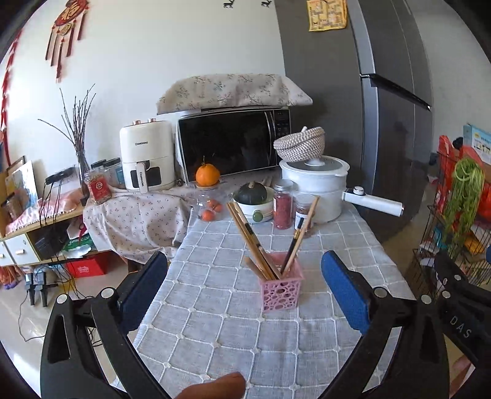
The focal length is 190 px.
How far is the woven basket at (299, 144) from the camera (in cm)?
57.0
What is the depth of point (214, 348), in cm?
25.8
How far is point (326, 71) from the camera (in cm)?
63.3
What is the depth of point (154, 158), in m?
0.673
